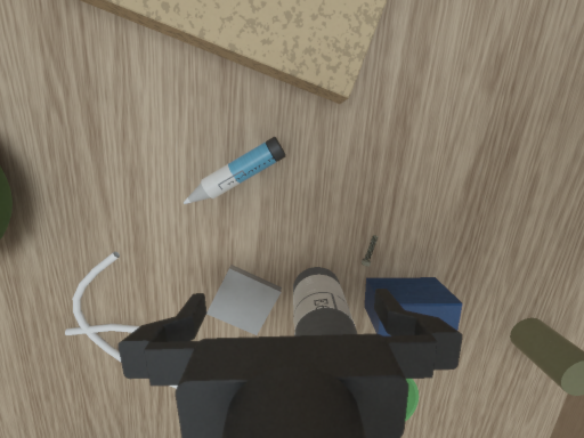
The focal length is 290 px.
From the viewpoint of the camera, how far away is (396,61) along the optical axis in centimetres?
21.3

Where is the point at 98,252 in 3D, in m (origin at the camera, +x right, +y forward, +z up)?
(-0.167, 0.250, -0.029)

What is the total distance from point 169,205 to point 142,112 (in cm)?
7.4

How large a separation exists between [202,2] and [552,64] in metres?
0.25

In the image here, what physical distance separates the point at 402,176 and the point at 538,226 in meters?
0.13

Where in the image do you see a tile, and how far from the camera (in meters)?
(244,300), 0.255 meters

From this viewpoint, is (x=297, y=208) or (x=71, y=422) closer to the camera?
(x=297, y=208)

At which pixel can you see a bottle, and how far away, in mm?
(321, 305), 198 mm

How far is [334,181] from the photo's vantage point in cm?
23.6

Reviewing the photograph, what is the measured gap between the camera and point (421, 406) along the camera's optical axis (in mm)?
301

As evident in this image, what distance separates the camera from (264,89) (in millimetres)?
217

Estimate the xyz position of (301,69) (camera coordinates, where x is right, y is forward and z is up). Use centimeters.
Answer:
(0.6, 18.1, 9.4)

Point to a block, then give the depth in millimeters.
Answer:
[414,299], 224 millimeters

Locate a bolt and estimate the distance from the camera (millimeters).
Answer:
[370,251], 247 millimeters

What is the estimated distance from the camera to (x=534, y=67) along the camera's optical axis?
21.6 cm

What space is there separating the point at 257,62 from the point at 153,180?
0.12 metres

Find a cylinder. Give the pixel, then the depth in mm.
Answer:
[551,354], 238 mm

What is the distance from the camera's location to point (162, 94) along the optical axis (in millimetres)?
217

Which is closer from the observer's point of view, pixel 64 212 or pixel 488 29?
pixel 488 29

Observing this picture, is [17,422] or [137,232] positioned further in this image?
[17,422]

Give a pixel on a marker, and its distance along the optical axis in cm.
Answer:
[237,171], 21.6 cm

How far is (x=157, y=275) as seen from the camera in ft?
0.84

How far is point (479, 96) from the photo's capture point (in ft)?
0.72
